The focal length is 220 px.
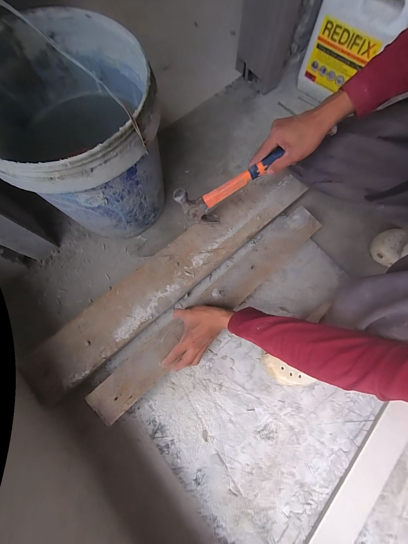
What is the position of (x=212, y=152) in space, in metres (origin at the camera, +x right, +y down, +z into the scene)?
(0.026, -0.375, 0.696)

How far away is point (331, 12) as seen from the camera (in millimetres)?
547

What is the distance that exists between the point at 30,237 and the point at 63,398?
365mm

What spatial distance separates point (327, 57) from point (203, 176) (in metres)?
0.461

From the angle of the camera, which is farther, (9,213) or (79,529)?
(9,213)

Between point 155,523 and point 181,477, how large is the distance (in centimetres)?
8.6

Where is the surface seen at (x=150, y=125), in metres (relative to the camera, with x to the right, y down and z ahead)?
(-0.084, -0.230, 0.350)

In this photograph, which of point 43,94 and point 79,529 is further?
point 43,94

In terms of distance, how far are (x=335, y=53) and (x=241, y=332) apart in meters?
0.776

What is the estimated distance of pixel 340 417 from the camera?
484mm

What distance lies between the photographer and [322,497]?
0.441 metres

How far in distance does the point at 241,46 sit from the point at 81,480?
45.21 inches

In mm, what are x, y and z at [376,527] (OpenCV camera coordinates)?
(328, 484, 421)

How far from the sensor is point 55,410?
0.467 m

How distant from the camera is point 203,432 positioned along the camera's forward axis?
1.556 ft

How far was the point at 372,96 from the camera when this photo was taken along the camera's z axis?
327 millimetres

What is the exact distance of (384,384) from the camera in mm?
243

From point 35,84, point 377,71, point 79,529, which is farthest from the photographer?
point 35,84

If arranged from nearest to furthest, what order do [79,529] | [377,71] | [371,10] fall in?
[377,71], [79,529], [371,10]

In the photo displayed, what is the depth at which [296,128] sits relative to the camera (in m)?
0.368

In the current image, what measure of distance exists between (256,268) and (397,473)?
496mm

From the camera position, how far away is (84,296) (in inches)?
22.13

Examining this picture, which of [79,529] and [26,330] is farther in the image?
[26,330]
